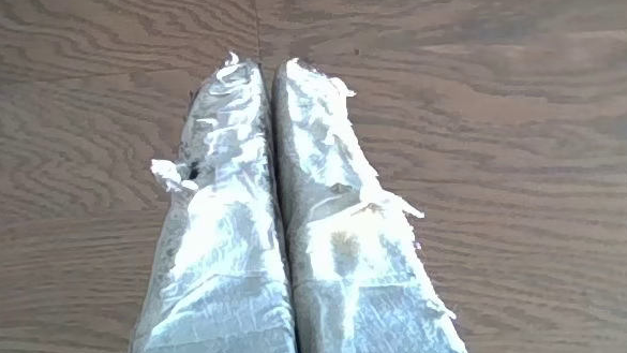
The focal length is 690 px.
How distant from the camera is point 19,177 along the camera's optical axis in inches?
23.90

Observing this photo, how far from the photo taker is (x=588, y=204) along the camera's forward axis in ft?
2.106

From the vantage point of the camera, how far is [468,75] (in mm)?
644

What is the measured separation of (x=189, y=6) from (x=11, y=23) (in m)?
0.173

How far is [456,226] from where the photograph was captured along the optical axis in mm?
632

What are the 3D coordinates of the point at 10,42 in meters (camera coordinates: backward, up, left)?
(-0.617, 0.127, 0.291)

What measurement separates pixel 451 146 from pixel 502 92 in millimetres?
67

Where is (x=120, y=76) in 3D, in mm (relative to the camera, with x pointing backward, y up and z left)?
(-622, 93, 182)

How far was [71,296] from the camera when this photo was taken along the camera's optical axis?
602 mm

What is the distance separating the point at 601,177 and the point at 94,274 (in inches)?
17.90

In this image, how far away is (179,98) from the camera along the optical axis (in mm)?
624

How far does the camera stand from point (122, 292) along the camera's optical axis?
605 mm

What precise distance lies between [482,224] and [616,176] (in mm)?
124

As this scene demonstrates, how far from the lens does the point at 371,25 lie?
642 millimetres

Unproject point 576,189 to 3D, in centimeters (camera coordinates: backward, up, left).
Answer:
(-64.2, -1.0, -22.3)

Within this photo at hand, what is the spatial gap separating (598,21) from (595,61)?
0.037 meters

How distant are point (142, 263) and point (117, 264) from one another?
0.076 ft

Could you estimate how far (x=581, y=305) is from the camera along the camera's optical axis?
0.634 m
